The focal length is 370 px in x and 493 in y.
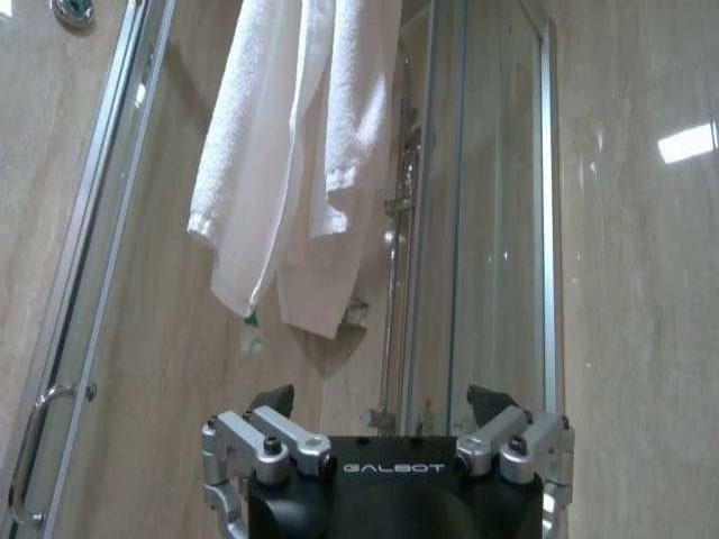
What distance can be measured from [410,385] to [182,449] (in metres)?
0.82

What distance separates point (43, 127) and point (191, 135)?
1.181 ft

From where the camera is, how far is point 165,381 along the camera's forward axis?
105.2 centimetres

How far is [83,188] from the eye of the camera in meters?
0.96

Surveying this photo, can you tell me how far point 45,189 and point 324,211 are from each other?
2.957 feet

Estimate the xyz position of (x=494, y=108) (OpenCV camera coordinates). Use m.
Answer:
(0.326, -0.304, 0.893)

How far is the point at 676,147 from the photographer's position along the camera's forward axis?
2.365ft

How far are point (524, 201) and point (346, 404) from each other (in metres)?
0.75

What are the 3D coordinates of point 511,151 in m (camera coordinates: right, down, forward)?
(0.378, -0.233, 0.921)

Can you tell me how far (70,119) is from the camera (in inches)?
38.01

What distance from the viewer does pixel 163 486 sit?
1.02m

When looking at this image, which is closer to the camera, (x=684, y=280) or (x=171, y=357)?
(x=684, y=280)

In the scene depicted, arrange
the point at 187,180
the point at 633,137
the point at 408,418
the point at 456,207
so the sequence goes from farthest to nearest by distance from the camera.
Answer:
the point at 187,180 > the point at 633,137 > the point at 456,207 > the point at 408,418

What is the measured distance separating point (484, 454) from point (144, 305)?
112.2cm

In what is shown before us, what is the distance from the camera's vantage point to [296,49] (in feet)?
1.45

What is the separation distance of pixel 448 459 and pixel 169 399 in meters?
1.12

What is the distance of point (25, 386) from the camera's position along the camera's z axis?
0.85 metres

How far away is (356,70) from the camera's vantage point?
40.8 centimetres

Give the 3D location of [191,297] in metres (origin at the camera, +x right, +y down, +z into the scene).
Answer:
(-0.522, 0.052, 1.122)

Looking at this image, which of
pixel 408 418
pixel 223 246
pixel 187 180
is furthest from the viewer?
pixel 187 180

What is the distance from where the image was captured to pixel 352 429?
1209 mm

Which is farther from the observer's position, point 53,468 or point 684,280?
point 684,280

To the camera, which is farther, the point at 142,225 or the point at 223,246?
the point at 142,225
